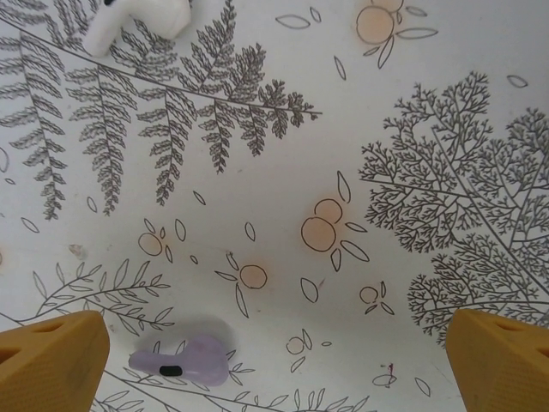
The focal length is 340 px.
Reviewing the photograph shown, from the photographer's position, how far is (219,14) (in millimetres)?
94

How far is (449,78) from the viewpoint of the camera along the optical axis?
3.60 inches

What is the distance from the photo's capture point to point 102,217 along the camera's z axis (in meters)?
0.107

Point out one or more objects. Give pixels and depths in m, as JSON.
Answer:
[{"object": "loose purple earbud", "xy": [184, 360], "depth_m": 0.108}]

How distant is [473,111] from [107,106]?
0.105m

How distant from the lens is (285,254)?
0.339 feet

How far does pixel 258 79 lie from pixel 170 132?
0.100ft

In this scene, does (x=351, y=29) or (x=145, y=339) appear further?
(x=145, y=339)

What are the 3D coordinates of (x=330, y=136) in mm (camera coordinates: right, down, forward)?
(16, -20, 97)

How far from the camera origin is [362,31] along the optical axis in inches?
3.60

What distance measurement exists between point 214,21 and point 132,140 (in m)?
0.042

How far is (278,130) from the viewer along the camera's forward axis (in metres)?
0.098

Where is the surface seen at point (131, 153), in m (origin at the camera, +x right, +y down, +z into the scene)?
(-0.044, -0.016, 0.102)

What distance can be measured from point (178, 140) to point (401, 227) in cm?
7.1

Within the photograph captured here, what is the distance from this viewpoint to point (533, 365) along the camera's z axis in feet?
0.212

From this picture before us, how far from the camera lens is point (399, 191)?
9.8 cm
